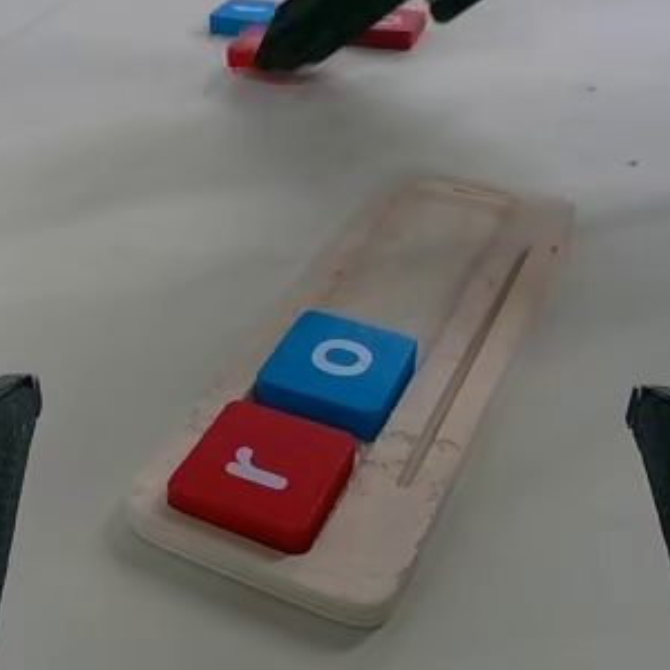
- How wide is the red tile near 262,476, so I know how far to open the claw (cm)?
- 3.4 cm
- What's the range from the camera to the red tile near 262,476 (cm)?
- 19.2 cm
